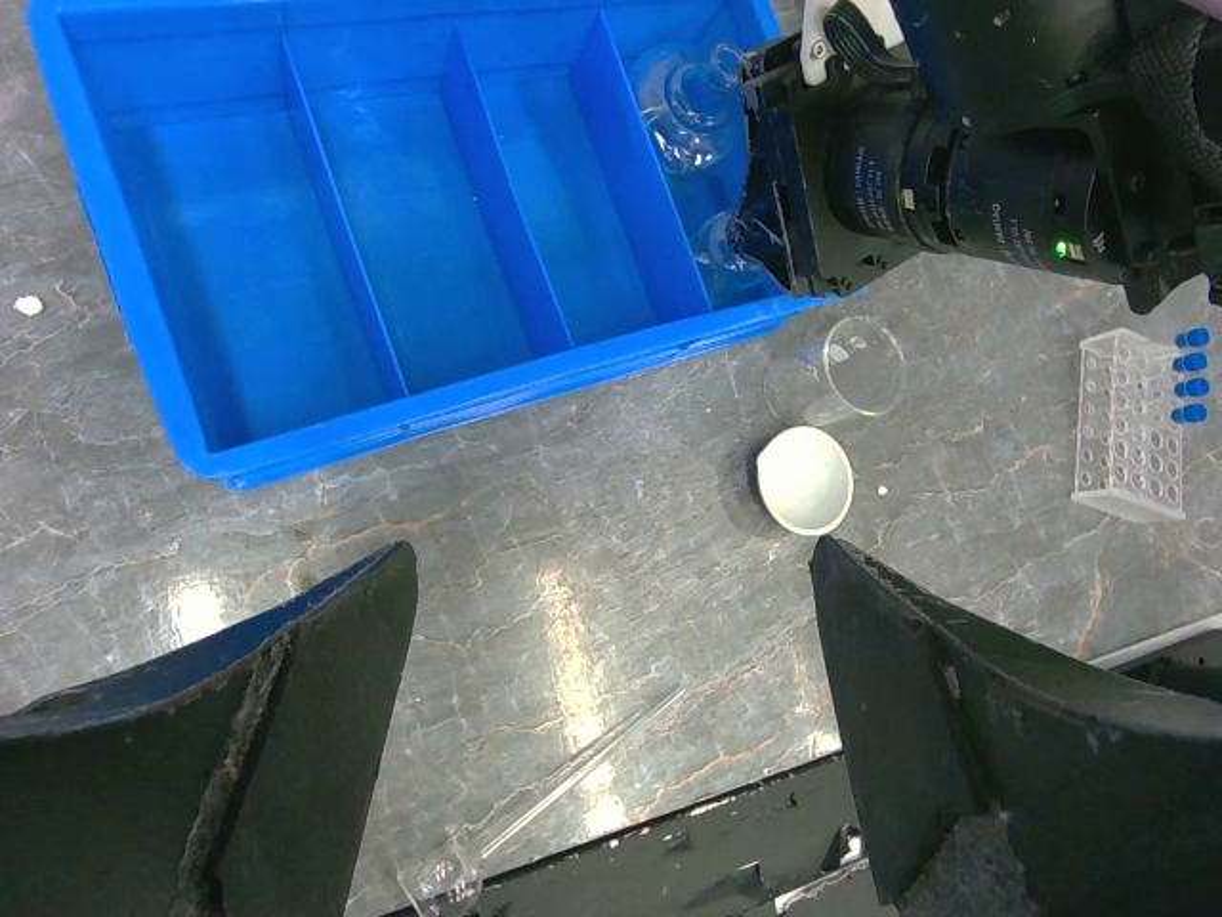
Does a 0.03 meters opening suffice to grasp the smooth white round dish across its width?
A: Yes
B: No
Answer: B
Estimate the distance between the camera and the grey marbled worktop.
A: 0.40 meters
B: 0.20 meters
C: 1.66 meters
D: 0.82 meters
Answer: A
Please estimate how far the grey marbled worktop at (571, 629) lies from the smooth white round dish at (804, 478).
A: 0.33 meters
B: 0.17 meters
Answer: B
